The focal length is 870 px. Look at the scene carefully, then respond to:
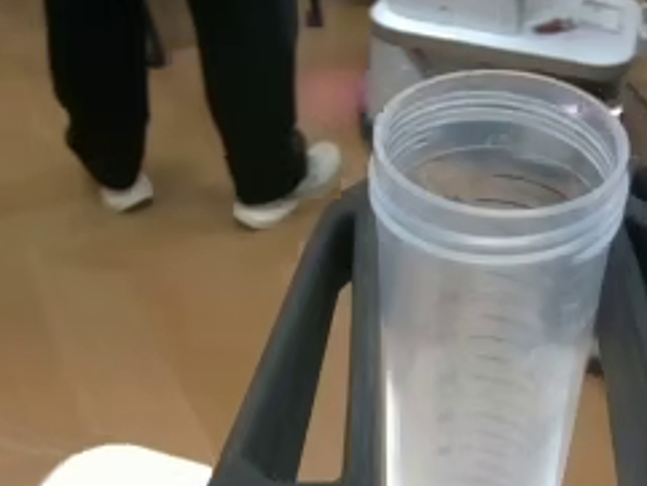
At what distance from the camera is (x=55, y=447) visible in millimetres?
1295

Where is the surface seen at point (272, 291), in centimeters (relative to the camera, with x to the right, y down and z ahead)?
(-8.6, 8.6, 156.9)

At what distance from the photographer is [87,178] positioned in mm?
1862

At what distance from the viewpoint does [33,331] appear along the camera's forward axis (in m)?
1.49

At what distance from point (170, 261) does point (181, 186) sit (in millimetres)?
243

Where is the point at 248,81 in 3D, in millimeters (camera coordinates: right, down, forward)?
(-120, -268, 1464)

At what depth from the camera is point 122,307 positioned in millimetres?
1542

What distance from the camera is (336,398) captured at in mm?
1371

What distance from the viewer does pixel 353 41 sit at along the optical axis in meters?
2.39

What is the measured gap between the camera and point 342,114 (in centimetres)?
207.8

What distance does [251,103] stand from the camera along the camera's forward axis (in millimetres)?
1493

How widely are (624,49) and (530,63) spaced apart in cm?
20.1

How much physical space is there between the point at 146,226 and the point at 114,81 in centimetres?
31.0

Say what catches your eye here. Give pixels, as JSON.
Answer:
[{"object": "upright clear tube", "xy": [489, 350]}]

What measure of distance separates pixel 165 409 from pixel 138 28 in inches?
25.43
